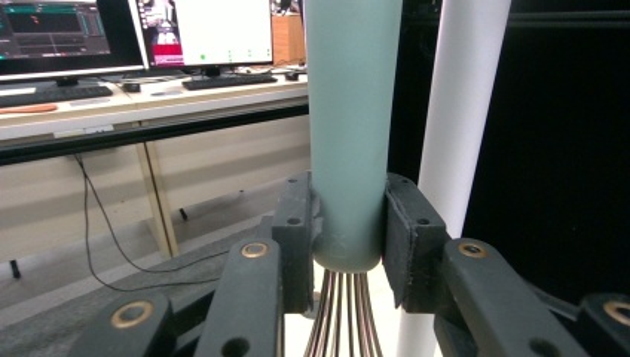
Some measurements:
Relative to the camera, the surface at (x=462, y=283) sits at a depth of 6 centimetres.
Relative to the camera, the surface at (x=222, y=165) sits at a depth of 158 centimetres.
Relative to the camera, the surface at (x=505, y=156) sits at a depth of 119 centimetres.
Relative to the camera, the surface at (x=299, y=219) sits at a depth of 8 centimetres.
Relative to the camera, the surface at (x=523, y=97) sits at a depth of 109 centimetres.
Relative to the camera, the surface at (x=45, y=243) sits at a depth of 122 centimetres.
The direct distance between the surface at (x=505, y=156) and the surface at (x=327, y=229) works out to 131 centimetres.
